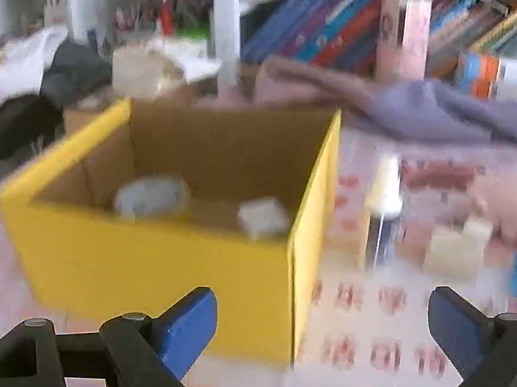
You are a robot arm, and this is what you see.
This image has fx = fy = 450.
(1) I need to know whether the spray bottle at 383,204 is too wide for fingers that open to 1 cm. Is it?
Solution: Yes.
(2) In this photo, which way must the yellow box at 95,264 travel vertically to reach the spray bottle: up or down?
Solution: Up.
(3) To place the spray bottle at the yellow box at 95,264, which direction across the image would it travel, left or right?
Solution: Left.
